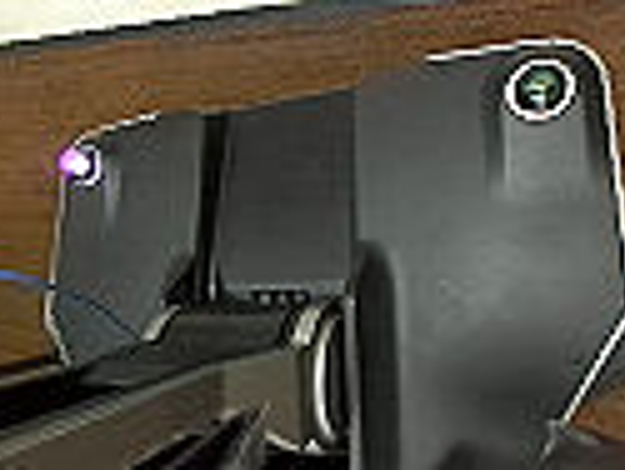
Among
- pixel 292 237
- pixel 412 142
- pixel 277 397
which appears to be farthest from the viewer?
pixel 292 237

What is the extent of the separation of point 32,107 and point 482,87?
84.4 cm

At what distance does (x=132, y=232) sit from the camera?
559 mm

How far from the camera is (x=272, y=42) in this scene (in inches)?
25.88

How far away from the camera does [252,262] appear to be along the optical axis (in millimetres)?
514

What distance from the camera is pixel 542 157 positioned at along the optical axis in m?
0.384

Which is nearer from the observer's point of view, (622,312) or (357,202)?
(622,312)

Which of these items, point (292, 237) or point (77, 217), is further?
point (77, 217)

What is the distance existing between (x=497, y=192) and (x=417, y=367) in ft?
0.563

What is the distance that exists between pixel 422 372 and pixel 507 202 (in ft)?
0.551

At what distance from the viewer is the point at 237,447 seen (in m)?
0.120

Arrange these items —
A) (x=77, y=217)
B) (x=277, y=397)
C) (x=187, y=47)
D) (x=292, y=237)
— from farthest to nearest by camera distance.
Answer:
(x=187, y=47) > (x=77, y=217) > (x=292, y=237) > (x=277, y=397)

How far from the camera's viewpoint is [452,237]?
404mm

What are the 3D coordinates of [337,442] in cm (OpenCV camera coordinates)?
(2.1, 17.1, 37.0)

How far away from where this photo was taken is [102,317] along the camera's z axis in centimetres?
55.2

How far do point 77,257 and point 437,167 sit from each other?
1.505 ft

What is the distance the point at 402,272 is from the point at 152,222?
1.012 ft

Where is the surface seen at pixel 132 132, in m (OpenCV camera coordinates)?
(-0.227, -0.130, 0.588)

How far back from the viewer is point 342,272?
0.467 meters

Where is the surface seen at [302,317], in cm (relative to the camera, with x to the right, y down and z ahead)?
(-0.7, 6.6, 36.2)

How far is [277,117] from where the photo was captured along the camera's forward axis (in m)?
0.555

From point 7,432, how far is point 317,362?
0.693 feet

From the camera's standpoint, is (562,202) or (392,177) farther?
(392,177)
